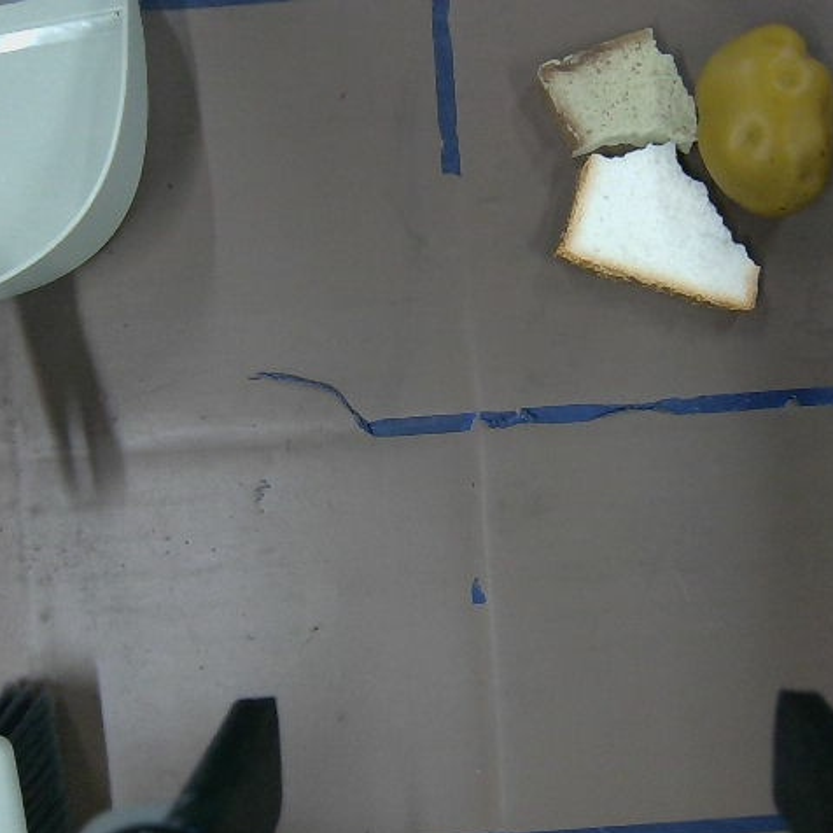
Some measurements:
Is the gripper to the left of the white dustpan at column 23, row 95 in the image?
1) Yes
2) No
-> 2) No
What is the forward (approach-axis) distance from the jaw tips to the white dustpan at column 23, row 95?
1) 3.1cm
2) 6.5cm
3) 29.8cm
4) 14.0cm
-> 3) 29.8cm
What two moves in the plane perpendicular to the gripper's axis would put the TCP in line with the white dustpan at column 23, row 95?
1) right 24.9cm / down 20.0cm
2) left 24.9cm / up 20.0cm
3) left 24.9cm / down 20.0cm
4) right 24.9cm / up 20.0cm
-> 2) left 24.9cm / up 20.0cm
